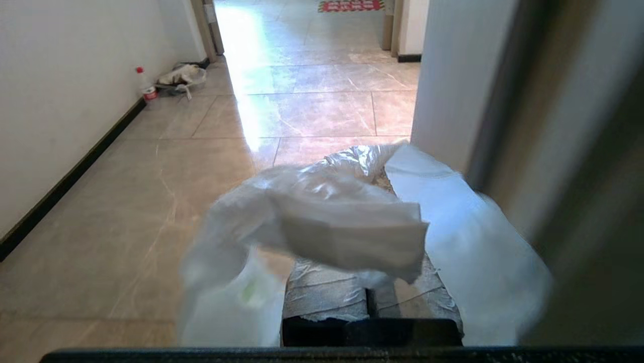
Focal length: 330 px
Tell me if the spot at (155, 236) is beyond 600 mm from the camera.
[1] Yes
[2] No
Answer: 1
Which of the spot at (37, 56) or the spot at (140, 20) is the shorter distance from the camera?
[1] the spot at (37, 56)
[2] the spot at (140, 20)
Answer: 1
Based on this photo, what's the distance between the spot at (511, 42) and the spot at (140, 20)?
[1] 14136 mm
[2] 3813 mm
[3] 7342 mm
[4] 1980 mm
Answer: 4
